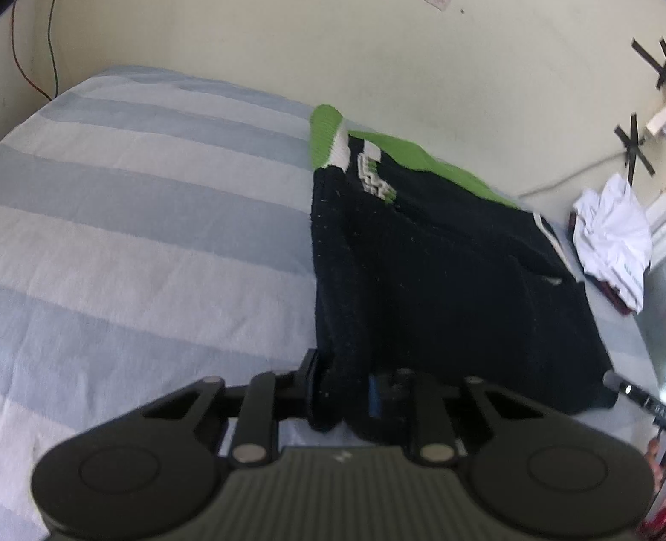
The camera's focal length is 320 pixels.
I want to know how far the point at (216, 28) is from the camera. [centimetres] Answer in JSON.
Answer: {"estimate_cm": 33.1}
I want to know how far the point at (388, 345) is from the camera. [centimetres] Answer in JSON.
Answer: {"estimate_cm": 18.1}
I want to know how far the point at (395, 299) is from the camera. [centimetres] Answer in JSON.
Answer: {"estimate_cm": 20.3}
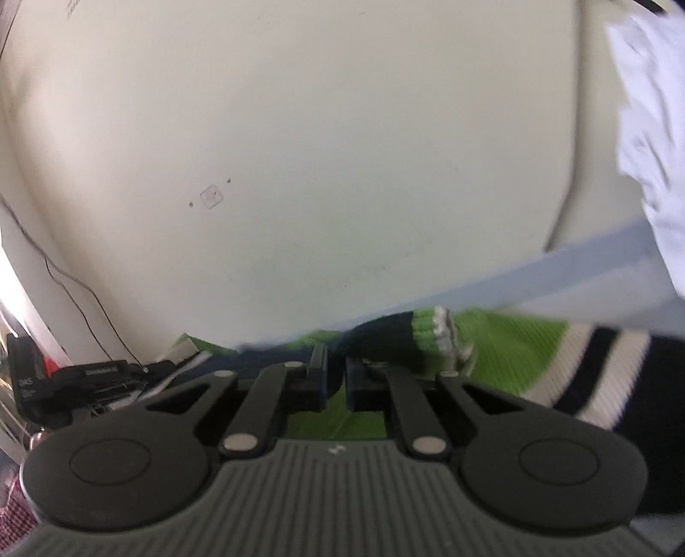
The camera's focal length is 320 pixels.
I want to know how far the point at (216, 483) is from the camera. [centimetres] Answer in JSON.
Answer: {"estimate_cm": 4.5}
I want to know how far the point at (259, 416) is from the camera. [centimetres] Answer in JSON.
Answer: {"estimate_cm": 6.7}
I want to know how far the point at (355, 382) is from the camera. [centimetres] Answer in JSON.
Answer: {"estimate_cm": 9.6}
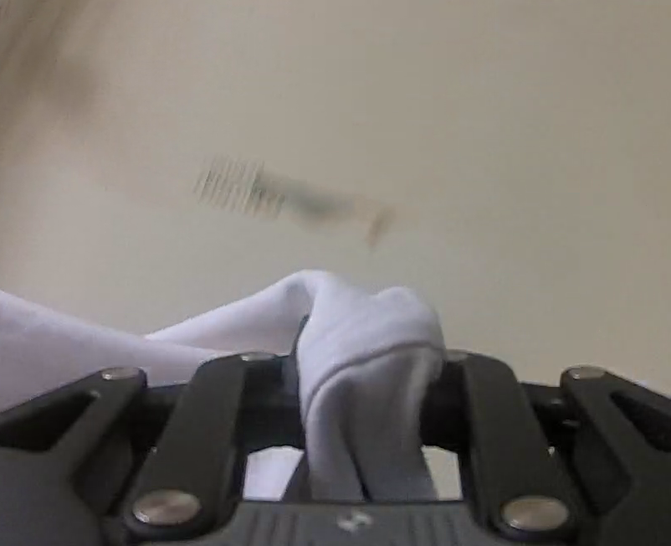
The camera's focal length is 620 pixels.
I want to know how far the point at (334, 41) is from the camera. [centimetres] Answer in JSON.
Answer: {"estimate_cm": 63.1}
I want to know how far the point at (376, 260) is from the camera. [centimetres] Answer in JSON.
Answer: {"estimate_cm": 56.6}
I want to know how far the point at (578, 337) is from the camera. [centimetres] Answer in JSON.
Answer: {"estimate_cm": 51.4}
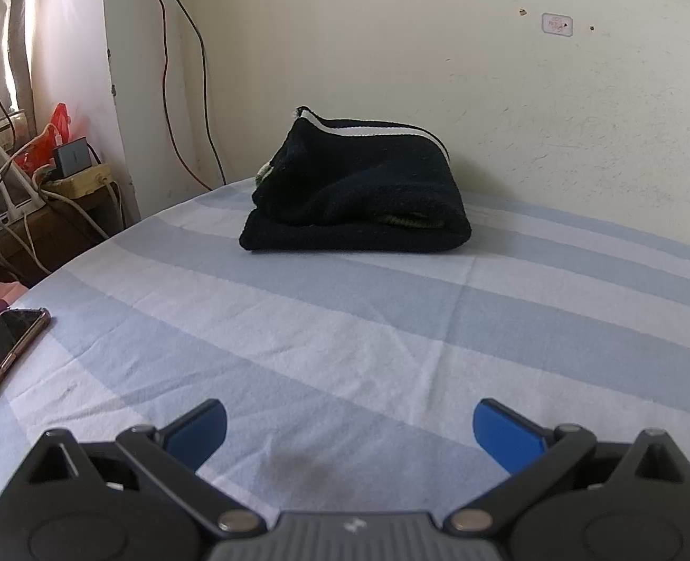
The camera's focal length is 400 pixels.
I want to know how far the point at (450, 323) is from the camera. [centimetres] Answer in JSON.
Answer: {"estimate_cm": 25.2}
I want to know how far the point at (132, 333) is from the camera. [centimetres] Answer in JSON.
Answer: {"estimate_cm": 26.1}
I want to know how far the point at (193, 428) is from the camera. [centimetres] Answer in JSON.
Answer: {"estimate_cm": 11.1}
